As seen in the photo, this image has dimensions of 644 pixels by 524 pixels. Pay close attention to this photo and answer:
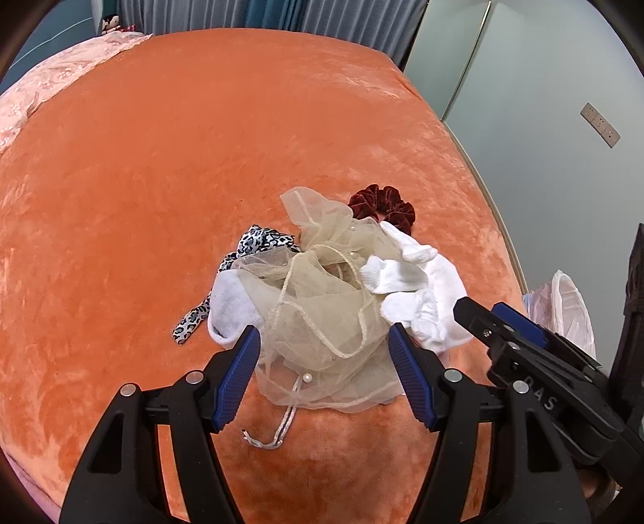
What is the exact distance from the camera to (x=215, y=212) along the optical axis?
0.231 metres

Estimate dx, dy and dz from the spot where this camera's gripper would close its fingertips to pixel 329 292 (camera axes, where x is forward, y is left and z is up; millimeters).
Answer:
(16, -4, 17)

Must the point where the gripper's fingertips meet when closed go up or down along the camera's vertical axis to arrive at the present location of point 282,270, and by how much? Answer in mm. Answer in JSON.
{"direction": "up", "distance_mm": 30}

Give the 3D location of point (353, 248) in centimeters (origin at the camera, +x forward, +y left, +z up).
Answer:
(16.0, -1.9, 0.9)

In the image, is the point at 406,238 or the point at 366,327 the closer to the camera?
the point at 366,327

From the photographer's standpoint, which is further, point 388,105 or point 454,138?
point 454,138

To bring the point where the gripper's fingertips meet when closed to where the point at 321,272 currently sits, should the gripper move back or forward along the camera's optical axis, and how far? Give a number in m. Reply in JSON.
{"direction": "forward", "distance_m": 0.022}

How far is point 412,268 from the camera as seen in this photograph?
15.9 cm

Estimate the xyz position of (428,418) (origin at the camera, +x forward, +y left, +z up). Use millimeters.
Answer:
(62, -33, -49)

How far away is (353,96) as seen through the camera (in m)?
0.456

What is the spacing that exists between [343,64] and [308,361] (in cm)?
82.2

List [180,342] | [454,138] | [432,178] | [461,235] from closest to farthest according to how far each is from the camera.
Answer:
[180,342], [461,235], [432,178], [454,138]

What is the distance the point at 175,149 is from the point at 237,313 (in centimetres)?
26.9

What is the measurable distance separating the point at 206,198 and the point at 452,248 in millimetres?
295

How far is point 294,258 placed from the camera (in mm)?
154

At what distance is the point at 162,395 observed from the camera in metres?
0.066

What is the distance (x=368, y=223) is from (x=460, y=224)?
20.8 cm

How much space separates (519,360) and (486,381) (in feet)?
0.537

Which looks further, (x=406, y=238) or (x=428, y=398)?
(x=406, y=238)

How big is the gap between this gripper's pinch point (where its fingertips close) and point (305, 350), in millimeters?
19

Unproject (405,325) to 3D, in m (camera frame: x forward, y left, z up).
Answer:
(0.139, -0.049, -0.037)

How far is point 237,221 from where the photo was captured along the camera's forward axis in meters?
0.232

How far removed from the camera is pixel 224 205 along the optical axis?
23.8cm

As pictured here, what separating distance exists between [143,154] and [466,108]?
6.541 ft

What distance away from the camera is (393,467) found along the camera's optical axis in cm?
14.6

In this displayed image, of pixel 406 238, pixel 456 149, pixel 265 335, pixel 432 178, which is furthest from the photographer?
pixel 456 149

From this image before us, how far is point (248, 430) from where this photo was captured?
0.143m
